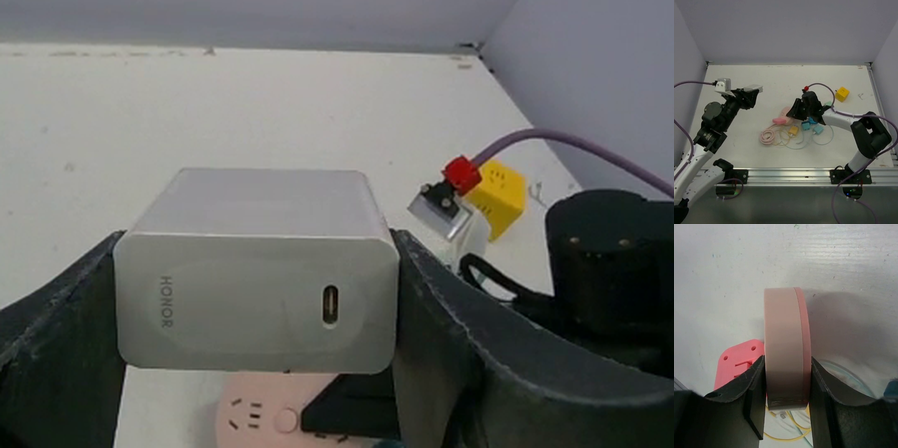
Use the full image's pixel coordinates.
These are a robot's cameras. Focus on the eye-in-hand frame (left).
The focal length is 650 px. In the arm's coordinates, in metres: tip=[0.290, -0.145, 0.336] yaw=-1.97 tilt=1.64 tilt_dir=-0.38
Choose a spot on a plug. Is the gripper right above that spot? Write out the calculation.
Plug: at (257, 271)
Where the gripper would land: (265, 242)
Error right in the image ≈ -0.007 m
Error up in the image ≈ -0.020 m
Image right, in the arm's axes = (cos(yaw), sin(yaw)) = (cos(-1.97), sin(-1.97)) = (-0.389, -0.921)
Image up, in the arm's axes = (-sin(yaw), cos(yaw)) = (0.921, -0.389)
Move = error right × image right + error up × image up = -0.007 × (-0.389, -0.921) + (-0.020) × (0.921, -0.389) = (-0.016, 0.014) m
New position = tip + move = (0.290, -0.145) + (-0.016, 0.014) = (0.274, -0.131) m
Length of the move = √((-0.016)² + 0.014²) = 0.021 m
Lined up (within 0.02 m)? 0.021 ≥ 0.02, so no
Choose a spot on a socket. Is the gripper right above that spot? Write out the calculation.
Socket: at (264, 419)
Where the gripper would land: (265, 242)
Error right in the image ≈ 0.096 m
Error up in the image ≈ 0.079 m, after correcting for the viewing angle (in raw pixels, the point is below the landing spot)
Image right, in the arm's axes = (cos(yaw), sin(yaw)) = (cos(-1.97), sin(-1.97)) = (-0.389, -0.921)
Image up, in the arm's axes = (-sin(yaw), cos(yaw)) = (0.921, -0.389)
Move = error right × image right + error up × image up = 0.096 × (-0.389, -0.921) + 0.079 × (0.921, -0.389) = (0.035, -0.119) m
New position = tip + move = (0.290, -0.145) + (0.035, -0.119) = (0.325, -0.264) m
Length of the move = √(0.035² + (-0.119)²) = 0.124 m
Lined up (within 0.02 m)? 0.124 ≥ 0.02, so no
